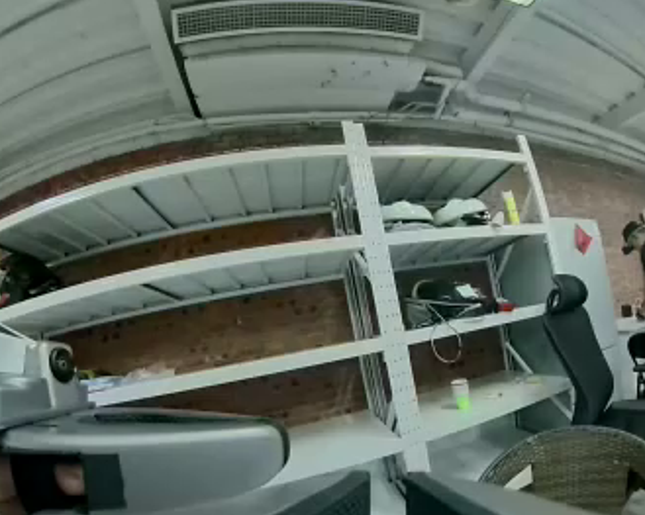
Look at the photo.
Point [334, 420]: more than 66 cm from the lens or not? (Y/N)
Y
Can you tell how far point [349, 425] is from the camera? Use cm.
133.0 cm
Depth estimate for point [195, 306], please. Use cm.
172.6 cm
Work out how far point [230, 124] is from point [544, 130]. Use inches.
95.1 in
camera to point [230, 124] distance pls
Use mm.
1920 mm
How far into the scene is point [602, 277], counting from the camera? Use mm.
1333 mm
